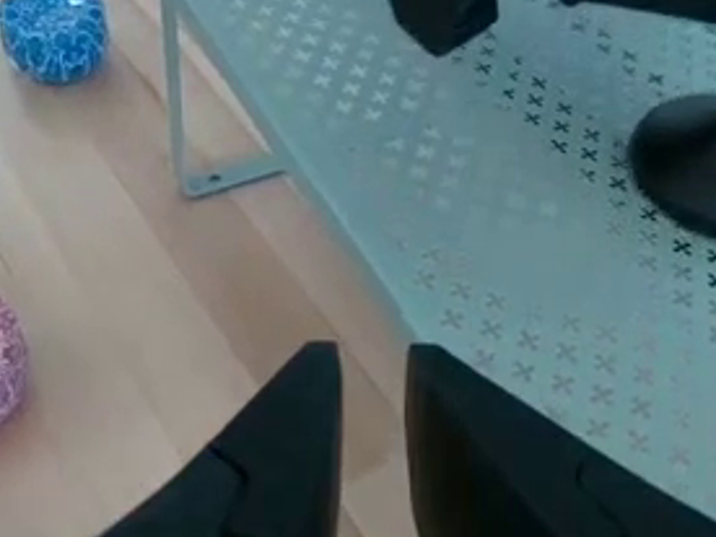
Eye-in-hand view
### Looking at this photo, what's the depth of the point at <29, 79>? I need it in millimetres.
493 millimetres

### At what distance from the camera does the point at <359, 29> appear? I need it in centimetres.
34.0 centimetres

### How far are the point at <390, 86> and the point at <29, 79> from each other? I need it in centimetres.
27.6 centimetres

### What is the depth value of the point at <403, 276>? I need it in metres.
0.264 metres

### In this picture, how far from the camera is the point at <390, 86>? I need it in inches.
12.6 inches

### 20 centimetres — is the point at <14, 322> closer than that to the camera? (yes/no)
no

